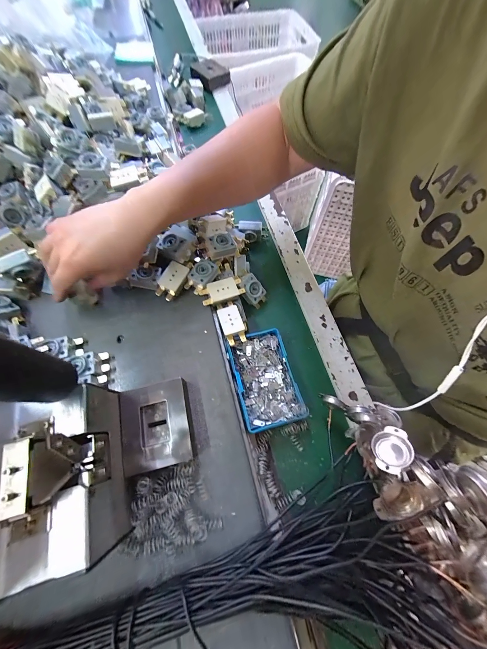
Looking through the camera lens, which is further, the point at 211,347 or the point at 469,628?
the point at 211,347

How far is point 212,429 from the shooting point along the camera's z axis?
264mm

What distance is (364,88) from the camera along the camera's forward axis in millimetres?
209

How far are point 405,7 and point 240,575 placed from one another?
1.448ft

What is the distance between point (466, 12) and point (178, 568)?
458 mm

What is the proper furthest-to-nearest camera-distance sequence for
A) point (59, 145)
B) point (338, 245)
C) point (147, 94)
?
point (338, 245), point (147, 94), point (59, 145)

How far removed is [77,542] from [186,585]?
0.10 meters

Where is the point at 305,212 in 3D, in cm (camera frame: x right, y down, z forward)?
(31.8, -57.5, 124.6)

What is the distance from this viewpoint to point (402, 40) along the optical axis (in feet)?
0.59

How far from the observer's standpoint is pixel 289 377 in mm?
304

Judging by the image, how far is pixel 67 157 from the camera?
34.3 cm

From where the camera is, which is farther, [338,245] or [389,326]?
[338,245]

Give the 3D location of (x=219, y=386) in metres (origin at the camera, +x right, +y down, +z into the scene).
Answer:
(-0.029, 0.073, 0.287)

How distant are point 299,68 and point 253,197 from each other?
1193mm

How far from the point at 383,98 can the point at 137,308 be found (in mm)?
332

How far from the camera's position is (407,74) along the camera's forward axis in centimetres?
18.9

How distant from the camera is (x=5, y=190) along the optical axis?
35.0 centimetres

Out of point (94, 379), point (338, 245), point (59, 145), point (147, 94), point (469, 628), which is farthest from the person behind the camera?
point (338, 245)

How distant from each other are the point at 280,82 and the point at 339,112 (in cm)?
116.2

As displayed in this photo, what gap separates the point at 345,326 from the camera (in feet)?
1.20

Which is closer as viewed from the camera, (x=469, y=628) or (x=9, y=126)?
(x=469, y=628)

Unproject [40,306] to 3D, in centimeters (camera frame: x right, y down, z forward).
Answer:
(-27.3, -2.4, 32.7)

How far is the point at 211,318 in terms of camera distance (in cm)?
31.7
